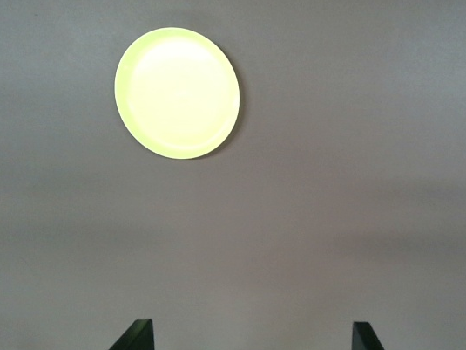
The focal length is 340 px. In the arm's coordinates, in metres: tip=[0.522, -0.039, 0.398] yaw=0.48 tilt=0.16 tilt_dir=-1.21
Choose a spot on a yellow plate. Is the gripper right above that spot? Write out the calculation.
Yellow plate: at (177, 92)
Spot straight below the gripper: (274, 176)
Offset right in the image ≈ -0.144 m
Offset up in the image ≈ 0.133 m
Image right, in the arm's axes = (cos(yaw), sin(yaw)) = (cos(0.48), sin(0.48)) = (0.887, 0.462)
Image up, in the arm's axes = (-sin(yaw), cos(yaw)) = (-0.462, 0.887)
Move = offset right · image right + offset up · image up = -0.144 · (0.887, 0.462) + 0.133 · (-0.462, 0.887) = (-0.189, 0.051) m
Target = tip + move = (0.522, -0.039) + (-0.189, 0.051) = (0.333, 0.012) m
Distance to move = √((-0.189)² + 0.051²) = 0.196 m
Lined up (within 0.02 m)? 0.196 ≥ 0.02, so no
